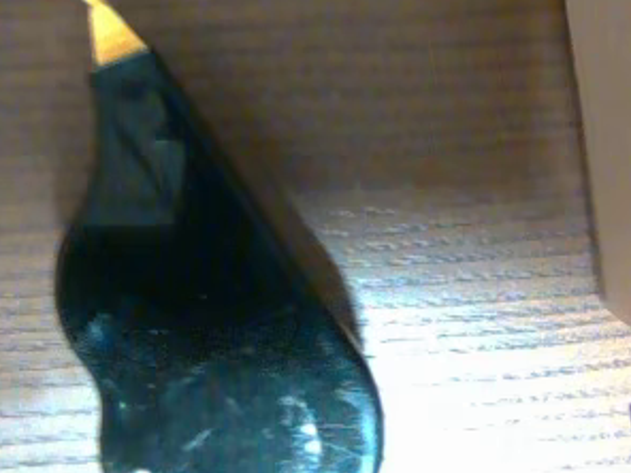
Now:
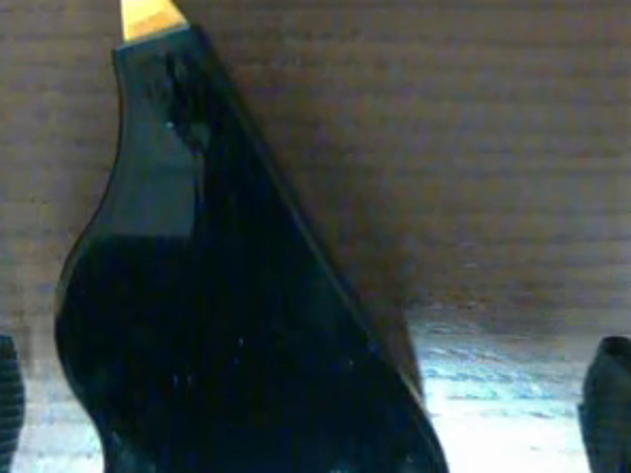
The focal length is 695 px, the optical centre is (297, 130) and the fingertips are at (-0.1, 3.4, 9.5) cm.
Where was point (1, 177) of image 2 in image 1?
out of view
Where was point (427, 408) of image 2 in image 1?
[364, 350]
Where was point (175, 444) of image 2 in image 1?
[157, 383]
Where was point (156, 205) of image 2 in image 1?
[132, 200]
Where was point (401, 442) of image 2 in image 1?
[338, 369]
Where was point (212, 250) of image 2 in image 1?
[179, 233]
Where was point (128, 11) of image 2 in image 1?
[99, 42]
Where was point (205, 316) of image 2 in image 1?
[176, 283]
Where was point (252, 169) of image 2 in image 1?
[207, 166]
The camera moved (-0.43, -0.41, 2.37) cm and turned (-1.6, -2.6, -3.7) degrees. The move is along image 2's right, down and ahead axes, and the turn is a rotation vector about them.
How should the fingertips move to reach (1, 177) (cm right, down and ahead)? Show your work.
Same point in image 1: out of view, so can't triangulate
Depth ≈ 9.8 cm
Right of the camera = (x - centre x) * depth / focal length = (1 - 297) * 9.8 / 695 = -4.2 cm
Down from the camera = (y - centre y) * depth / focal length = (177 - 130) * 9.8 / 695 = 0.7 cm
From the fingertips = (right, down, depth) - fingertips = (-4.2, 0.7, 9.8) - (-0.1, 3.4, 9.5) = (-4.1, -2.7, 0.3) cm
Between the fingers? no
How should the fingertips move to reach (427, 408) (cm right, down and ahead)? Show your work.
Same point in image 1: (364, 350)
Lens distortion: small
Without the rotation = (364, 350) rotated by (1.6, 2.6, 3.7) degrees = (382, 335)
Shift in y = 335 - 408 = -73 px
Pixels from centre = 335 - 130 = 205 px
Depth = (focal length * move down - pixels from centre * move ahead) / shift = (695 * (-0.41) - 205 * 2.37) / (-73) = (-284.95 - 485.85) / (-73) = -770.8 / (-73) = 10.6 cm
Right of the camera = (x - centre x) * depth / focal length = (427 - 297) * 10.6 / 695 = 2.0 cm
Down from the camera = (y - centre y) * depth / focal length = (408 - 130) * 10.6 / 695 = 4.2 cm
From the fingertips = (right, down, depth) - fingertips = (2.0, 4.2, 10.6) - (-0.1, 3.4, 9.5) = (2.1, 0.8, 1.1) cm
Between the fingers? maybe
